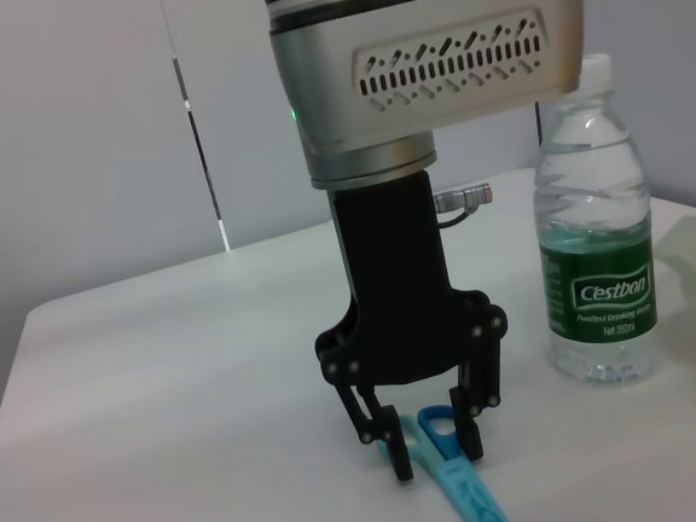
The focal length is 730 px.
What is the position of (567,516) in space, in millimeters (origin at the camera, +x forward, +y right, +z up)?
(323, 96, -112)

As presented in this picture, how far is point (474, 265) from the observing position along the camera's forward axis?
62.9cm

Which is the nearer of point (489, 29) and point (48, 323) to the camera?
point (489, 29)

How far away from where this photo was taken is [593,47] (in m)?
0.753

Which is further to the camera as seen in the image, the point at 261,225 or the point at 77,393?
the point at 261,225

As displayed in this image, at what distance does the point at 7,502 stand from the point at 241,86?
1.627 feet

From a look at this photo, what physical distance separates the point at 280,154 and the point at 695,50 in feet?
1.393

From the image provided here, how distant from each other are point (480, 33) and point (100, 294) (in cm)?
58.7

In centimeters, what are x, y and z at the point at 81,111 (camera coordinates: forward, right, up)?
(75.8, -27.2, 15.3)

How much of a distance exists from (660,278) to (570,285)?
0.172 meters

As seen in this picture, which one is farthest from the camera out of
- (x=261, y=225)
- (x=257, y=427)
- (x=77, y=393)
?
(x=261, y=225)

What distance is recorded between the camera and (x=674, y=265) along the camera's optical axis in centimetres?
42.5

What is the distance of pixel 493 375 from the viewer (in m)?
0.346

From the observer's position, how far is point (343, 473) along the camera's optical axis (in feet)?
1.265

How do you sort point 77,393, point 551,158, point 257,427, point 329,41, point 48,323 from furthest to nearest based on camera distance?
point 48,323 > point 77,393 > point 257,427 > point 551,158 > point 329,41

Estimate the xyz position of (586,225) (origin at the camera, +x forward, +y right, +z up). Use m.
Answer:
(0.379, 0.124, 0.018)

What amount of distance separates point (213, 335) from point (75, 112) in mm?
314

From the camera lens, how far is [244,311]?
63.4cm

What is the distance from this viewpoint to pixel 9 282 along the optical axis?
0.784 metres

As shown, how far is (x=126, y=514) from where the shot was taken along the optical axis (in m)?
0.392

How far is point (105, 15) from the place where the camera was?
2.421 feet

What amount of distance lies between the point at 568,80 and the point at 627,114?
49.5cm

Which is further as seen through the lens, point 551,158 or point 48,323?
point 48,323
